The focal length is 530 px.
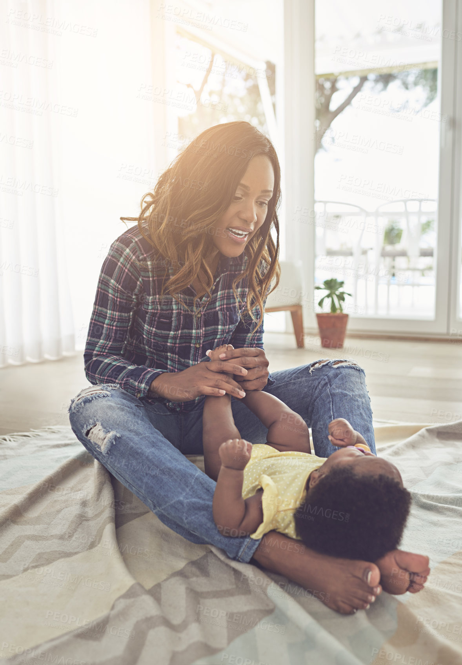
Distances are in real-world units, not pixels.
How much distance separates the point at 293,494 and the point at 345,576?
0.45 feet

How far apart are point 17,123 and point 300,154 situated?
70.0 inches

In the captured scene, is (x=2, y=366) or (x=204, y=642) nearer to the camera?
(x=204, y=642)

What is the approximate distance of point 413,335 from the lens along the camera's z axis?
3367mm

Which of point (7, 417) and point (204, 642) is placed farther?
point (7, 417)

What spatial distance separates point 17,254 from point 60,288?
1.00 feet

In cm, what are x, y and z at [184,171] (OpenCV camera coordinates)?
(-10, -34, 114)

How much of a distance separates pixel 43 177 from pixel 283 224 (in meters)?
1.62

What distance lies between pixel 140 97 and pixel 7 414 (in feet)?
7.68

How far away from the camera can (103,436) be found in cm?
95

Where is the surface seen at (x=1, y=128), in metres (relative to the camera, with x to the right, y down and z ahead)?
(-1.07, -0.95, 2.47)

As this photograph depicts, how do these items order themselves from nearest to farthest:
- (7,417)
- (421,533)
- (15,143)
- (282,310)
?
(421,533) < (7,417) < (15,143) < (282,310)

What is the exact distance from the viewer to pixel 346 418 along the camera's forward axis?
3.55 feet

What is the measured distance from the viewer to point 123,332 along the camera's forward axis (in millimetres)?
1173

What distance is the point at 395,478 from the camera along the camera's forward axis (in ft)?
2.53

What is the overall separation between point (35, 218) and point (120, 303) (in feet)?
5.70

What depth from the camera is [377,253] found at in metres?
3.49

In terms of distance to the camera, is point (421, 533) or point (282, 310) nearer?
point (421, 533)

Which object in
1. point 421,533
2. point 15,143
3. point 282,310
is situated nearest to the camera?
point 421,533

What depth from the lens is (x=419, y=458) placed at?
1.40m

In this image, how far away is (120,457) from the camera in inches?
36.3

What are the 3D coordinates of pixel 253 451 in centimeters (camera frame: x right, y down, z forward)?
(4, 22, 98)

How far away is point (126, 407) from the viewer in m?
1.02
